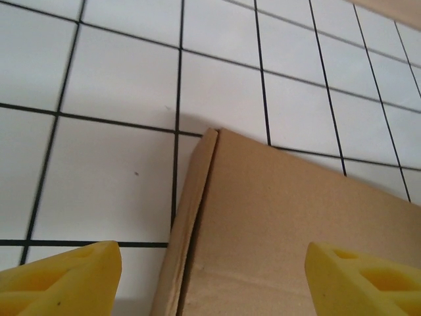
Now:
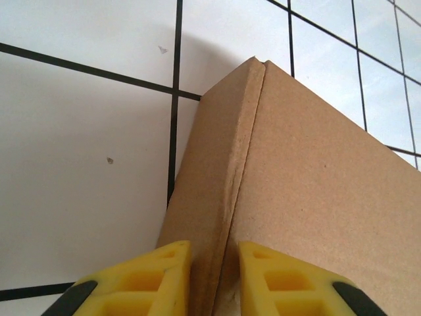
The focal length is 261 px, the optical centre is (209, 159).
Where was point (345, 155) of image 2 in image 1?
[286, 161]
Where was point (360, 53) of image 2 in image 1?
[330, 90]
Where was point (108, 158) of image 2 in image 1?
[135, 172]
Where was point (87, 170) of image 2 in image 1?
[124, 179]
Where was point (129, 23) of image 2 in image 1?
[148, 96]
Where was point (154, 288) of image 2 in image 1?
on the gripper
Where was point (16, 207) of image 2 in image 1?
[87, 198]
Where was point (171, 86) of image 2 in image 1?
[174, 129]
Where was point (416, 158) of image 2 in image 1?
[402, 171]
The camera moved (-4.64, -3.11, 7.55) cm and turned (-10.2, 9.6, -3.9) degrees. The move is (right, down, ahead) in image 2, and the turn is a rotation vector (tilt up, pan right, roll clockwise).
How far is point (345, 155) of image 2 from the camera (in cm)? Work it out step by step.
Same point in image 1: (286, 161)
Lens distortion: small
Corrected for the turn = (286, 161) rotated by (10.2, -9.6, 3.9) degrees = (242, 118)
Disparity in x = 242 - 345 = -103 px
Pixels from centre = 242 - 209 = 33 px
Depth = (focal length * move right - pixels from centre * move ahead) / disparity = (261 * (-4.64) - 33 * 7.55) / (-103) = (-1211.04 - 249.15) / (-103) = -1460.19 / (-103) = 14.2 cm
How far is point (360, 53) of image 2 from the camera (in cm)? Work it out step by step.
Same point in image 1: (330, 90)
Lens distortion: small
Corrected for the turn = (330, 90) rotated by (10.2, -9.6, 3.9) degrees = (292, 51)
Disparity in x = 292 - 360 = -68 px
Pixels from centre = 292 - 209 = 83 px
Depth = (focal length * move right - pixels from centre * move ahead) / disparity = (261 * (-4.64) - 83 * 7.55) / (-68) = (-1211.04 - 626.65) / (-68) = -1837.69 / (-68) = 27.0 cm
